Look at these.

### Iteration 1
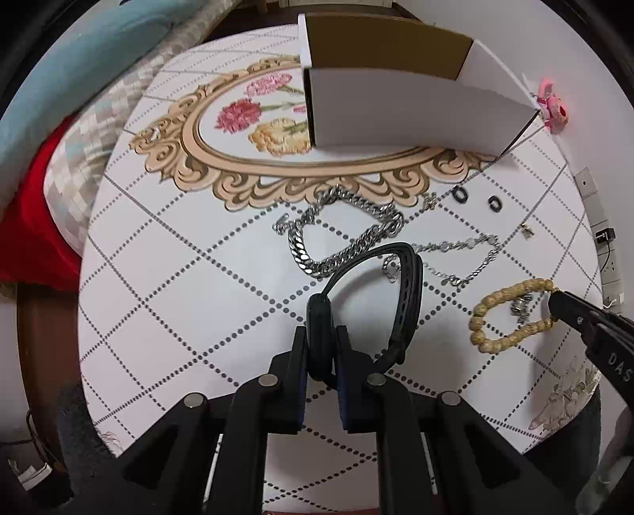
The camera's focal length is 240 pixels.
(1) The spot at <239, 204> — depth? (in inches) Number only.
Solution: 6.1
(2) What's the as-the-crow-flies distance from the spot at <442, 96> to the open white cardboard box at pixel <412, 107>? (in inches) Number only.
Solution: 0.9
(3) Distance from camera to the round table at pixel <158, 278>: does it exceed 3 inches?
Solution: Yes
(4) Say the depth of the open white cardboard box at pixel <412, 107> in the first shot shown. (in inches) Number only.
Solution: 4.9

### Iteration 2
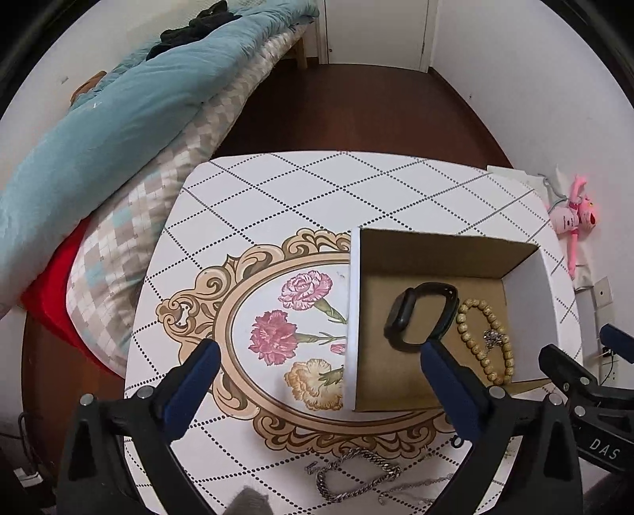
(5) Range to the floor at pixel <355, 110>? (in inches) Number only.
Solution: 42.6
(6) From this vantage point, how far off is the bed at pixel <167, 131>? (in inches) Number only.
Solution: 11.5
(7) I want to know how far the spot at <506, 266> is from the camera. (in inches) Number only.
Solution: 7.2
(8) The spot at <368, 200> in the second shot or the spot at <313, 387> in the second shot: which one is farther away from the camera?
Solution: spot at <368, 200> in the second shot

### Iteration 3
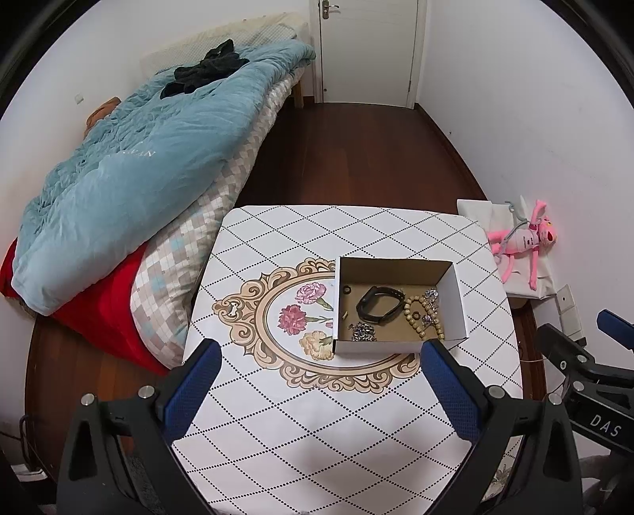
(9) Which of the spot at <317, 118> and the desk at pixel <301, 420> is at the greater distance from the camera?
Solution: spot at <317, 118>
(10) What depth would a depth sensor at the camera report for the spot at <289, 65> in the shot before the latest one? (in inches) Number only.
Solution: 57.7
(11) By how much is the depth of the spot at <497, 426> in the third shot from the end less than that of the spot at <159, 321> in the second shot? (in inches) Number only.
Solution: 3.8
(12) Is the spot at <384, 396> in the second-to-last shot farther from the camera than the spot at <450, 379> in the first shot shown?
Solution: Yes
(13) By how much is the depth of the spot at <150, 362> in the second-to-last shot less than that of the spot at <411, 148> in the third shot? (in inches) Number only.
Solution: 47.0
